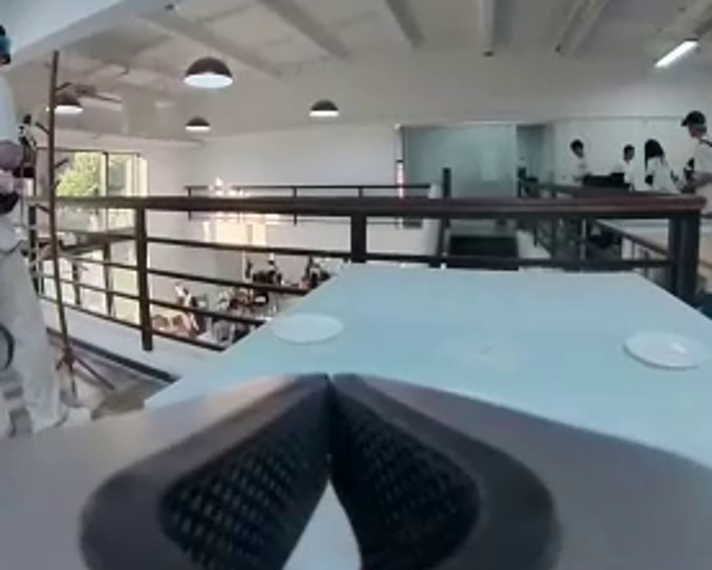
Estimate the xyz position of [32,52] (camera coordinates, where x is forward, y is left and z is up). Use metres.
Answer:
(2.124, 2.603, 1.694)

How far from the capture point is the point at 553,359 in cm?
68.9

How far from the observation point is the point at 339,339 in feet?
2.655

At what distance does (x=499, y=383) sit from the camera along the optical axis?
0.629 metres

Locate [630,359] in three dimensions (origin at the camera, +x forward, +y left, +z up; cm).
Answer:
(64.9, -49.1, -15.6)

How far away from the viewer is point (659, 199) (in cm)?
122.0

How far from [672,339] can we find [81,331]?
2976 mm

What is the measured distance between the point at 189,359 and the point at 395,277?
139.9 centimetres

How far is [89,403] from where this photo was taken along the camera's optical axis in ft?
5.946

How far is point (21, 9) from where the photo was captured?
1981 millimetres

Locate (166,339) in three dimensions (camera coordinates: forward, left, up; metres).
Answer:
(2.285, 1.145, -0.370)

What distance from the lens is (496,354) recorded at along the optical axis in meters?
0.728

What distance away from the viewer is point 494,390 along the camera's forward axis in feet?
1.991

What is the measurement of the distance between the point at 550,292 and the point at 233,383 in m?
0.873

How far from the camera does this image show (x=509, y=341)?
0.775m
